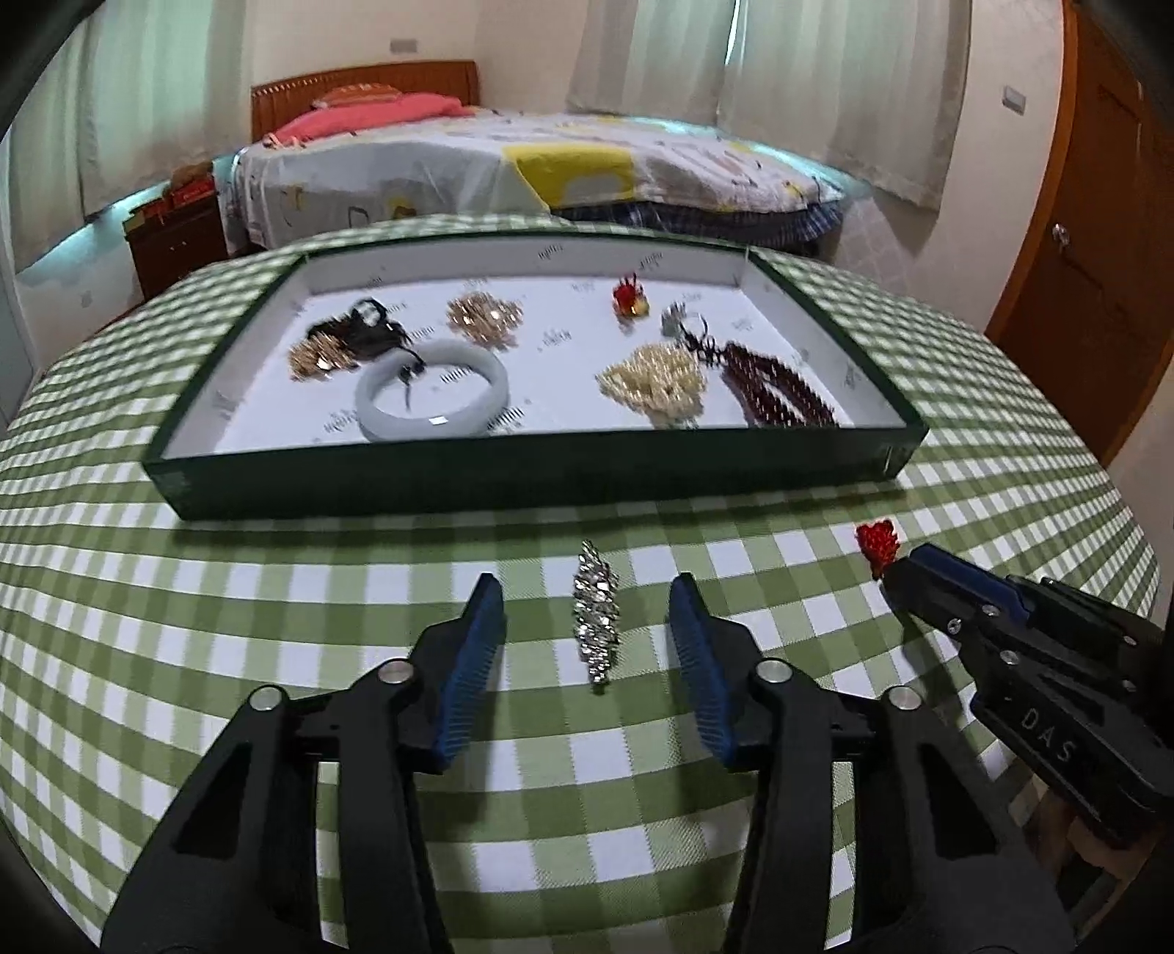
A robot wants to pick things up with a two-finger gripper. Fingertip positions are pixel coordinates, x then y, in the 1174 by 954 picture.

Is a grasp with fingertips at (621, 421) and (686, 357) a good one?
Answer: Yes

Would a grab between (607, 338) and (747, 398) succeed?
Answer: No

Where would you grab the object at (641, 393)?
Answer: [[611, 359], [710, 413]]

